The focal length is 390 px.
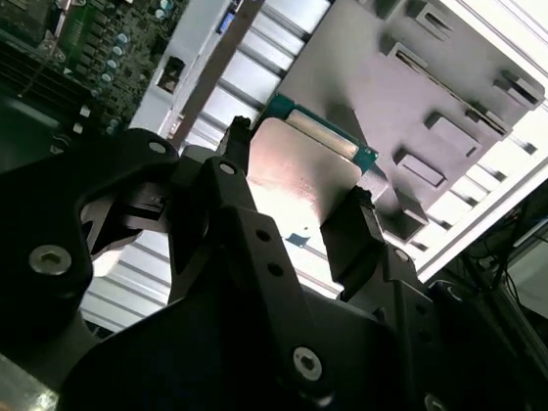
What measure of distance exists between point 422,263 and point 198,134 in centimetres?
31.9

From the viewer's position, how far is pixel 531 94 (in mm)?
350

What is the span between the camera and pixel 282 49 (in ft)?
1.19

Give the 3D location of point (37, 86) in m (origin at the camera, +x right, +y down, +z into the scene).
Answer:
(-0.226, -0.114, 0.361)

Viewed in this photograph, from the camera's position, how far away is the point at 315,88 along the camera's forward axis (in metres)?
0.38

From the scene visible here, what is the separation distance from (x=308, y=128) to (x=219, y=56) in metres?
0.25

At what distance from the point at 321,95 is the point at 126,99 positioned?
0.19 meters

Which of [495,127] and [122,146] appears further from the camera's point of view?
[495,127]

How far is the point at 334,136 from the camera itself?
0.454ft

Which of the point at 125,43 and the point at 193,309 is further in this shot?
the point at 125,43

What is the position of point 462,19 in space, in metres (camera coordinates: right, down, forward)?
(0.165, -0.163, 0.337)

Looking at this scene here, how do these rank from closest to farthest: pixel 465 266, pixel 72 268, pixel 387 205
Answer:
pixel 72 268, pixel 387 205, pixel 465 266

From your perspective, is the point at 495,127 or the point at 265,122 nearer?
the point at 265,122

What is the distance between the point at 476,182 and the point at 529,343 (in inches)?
40.92

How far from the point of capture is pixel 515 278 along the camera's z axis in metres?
1.42

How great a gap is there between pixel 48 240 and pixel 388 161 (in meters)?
0.39

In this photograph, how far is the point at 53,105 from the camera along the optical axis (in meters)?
0.37

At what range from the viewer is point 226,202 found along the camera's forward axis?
9.3 cm

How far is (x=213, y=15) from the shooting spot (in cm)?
19.1

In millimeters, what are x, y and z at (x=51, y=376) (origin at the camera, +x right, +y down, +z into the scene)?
(-32, 25, 56)

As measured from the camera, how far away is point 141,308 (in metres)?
0.55

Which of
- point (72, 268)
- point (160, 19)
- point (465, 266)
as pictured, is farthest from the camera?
point (465, 266)

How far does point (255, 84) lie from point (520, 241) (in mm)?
1175
